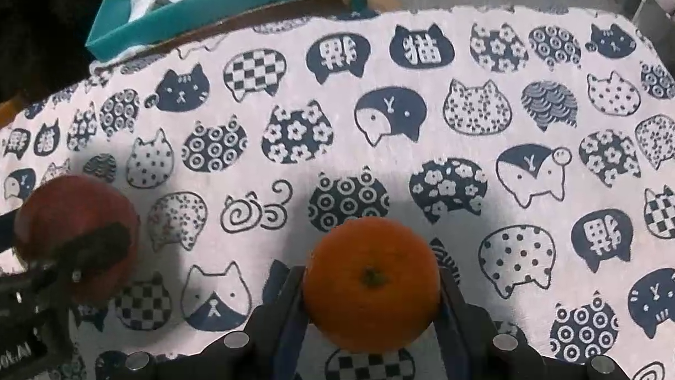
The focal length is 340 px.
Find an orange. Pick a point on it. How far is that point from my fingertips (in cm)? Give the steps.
Where the fingertips would meet: pixel (372, 286), depth ≈ 12.9 cm
Orange: pixel (370, 287), depth ≈ 8.8 cm
Forward = object depth - fingertip depth = 8.8 - 12.9 = -4.1 cm
Right of the fingertips ≈ -0.1 cm
Down from the fingertips ≈ -1.1 cm
Straight-line distance = sqrt(forward^2 + right^2 + down^2) = sqrt((-4.1)^2 + (-0.1)^2 + (-1.1)^2) = 4.2 cm
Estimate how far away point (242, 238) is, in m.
0.168
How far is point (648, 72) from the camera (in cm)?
16.9
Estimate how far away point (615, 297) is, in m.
0.137
